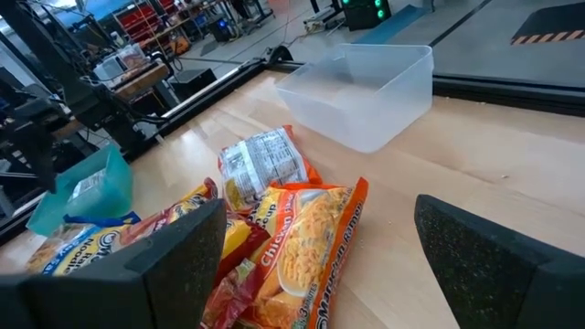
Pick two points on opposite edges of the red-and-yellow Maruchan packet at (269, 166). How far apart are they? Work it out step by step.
True size ≈ 9.3 cm
Opposite edges: (224, 186), (300, 153)
Apparent size = √((300 − 224)² + (186 − 153)²) = 83 px
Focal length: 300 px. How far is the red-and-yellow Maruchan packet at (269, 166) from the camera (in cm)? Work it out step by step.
Depth = focal length × true size ÷ apparent size = 300 × 9.3 ÷ 83 = 33.6 cm
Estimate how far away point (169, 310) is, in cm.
7.1
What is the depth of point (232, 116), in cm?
60.5
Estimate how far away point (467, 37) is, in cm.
231.6
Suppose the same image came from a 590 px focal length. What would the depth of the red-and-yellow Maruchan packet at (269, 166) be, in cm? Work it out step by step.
Depth = focal length × true size ÷ apparent size = 590 × 9.3 ÷ 83 = 66.1 cm
